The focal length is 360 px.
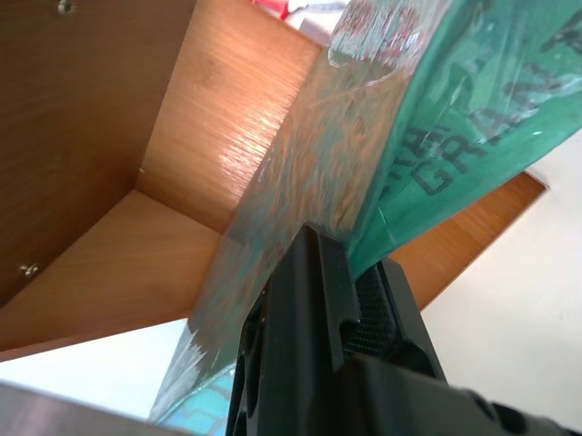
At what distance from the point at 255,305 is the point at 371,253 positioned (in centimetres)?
3.2

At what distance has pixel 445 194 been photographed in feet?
0.243

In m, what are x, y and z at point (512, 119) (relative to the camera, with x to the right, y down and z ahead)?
(0.045, -0.020, 0.071)

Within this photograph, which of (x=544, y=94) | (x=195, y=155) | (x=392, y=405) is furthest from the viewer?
(x=195, y=155)

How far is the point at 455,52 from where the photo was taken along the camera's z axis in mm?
78

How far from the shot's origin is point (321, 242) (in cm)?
7.5

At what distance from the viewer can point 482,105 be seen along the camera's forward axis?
2.89 inches

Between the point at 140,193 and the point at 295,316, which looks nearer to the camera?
the point at 295,316

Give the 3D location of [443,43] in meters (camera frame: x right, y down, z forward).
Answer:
(0.034, -0.039, 0.079)

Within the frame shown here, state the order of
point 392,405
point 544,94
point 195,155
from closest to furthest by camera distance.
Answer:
point 392,405
point 544,94
point 195,155

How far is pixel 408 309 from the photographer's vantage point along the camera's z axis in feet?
0.238

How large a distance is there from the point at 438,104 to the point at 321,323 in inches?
2.05

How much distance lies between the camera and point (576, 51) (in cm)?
6.8

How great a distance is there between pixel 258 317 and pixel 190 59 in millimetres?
350

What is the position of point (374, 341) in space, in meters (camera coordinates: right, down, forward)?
(0.017, 0.025, 0.072)

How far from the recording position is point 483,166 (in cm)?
7.2

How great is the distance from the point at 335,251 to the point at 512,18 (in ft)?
0.208

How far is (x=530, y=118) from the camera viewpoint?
0.232 ft

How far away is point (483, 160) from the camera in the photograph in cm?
7.2

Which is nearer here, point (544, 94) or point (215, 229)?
point (544, 94)

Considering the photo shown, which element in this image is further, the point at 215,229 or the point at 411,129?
the point at 215,229

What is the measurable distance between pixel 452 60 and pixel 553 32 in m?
0.019

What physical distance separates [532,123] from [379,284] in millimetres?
45
